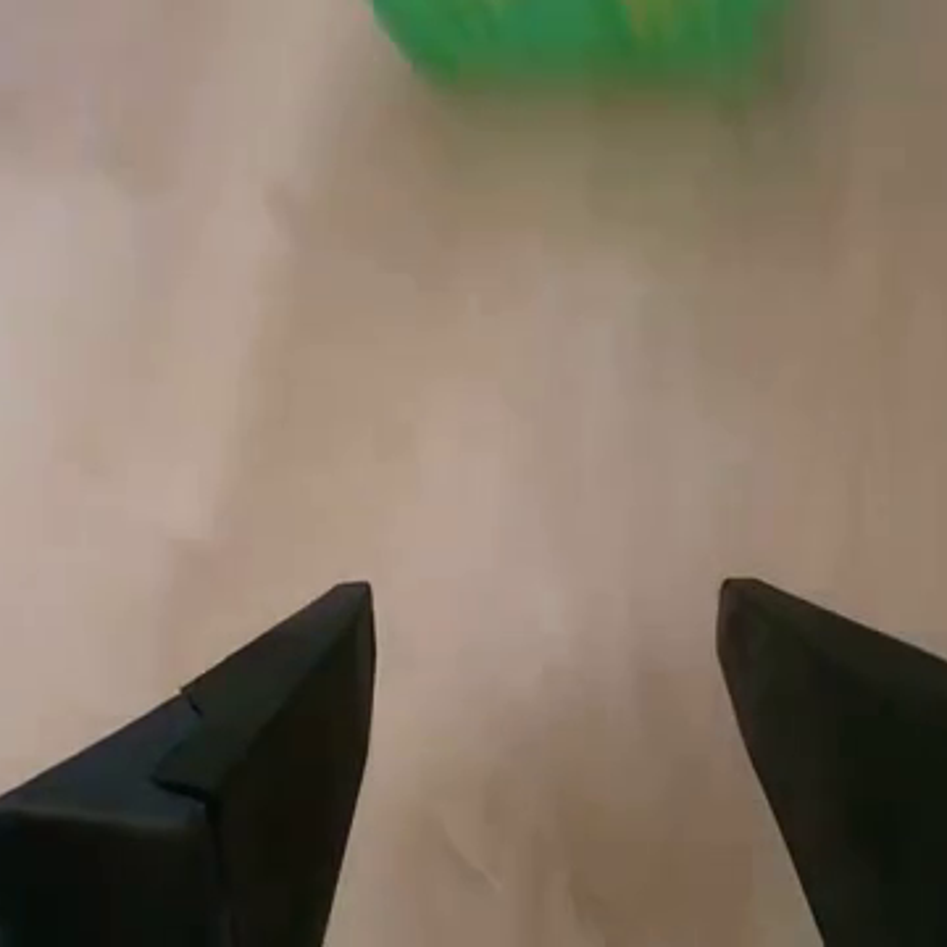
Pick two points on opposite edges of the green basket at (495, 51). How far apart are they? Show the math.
Actual span ≈ 9.6 cm
Opposite edges: (393, 39), (764, 39)
Apparent span = 764 - 393 = 371 px
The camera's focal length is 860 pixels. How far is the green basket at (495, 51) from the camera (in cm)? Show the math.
Depth = focal length × actual span / apparent span = 860 × 9.6 / 371 = 22.3 cm
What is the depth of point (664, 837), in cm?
17.6
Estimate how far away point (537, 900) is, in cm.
17.7
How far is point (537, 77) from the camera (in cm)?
22.6
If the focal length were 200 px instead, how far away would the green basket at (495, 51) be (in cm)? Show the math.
Depth = focal length × actual span / apparent span = 200 × 9.6 / 371 = 5.2 cm
